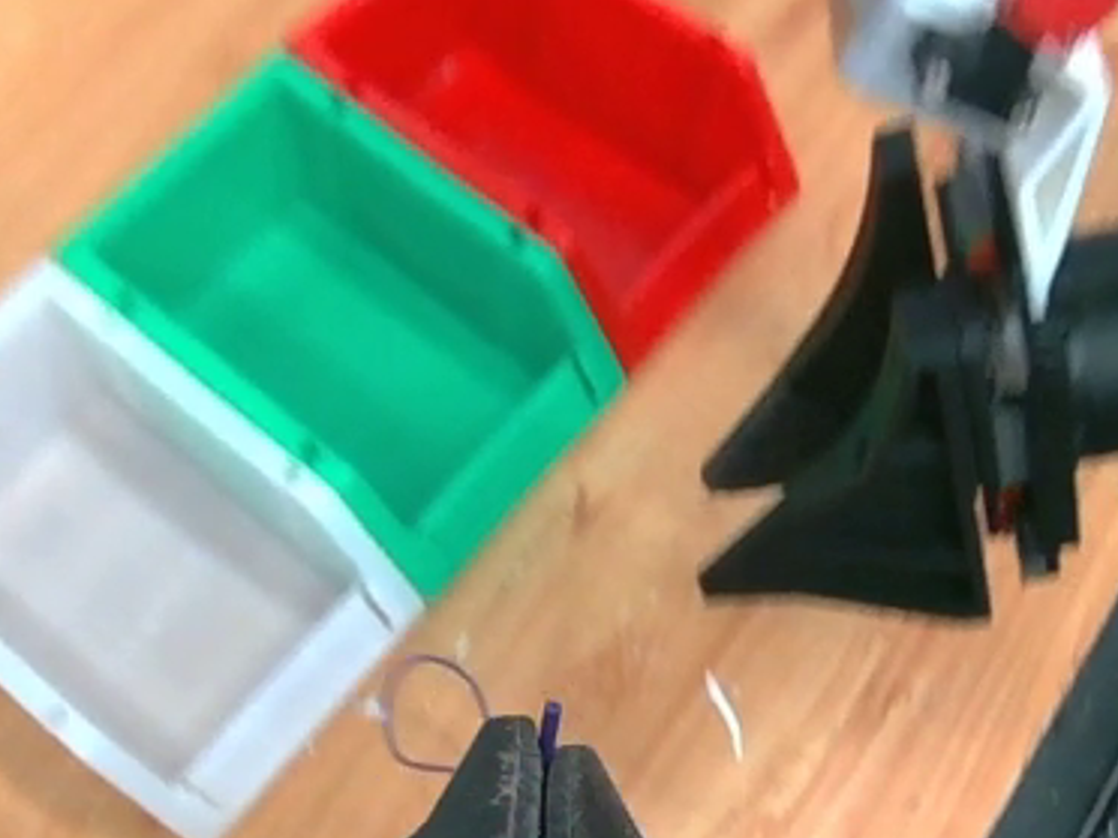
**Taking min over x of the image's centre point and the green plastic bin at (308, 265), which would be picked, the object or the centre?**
The object

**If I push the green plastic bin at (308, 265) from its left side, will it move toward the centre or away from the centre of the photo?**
Toward the centre

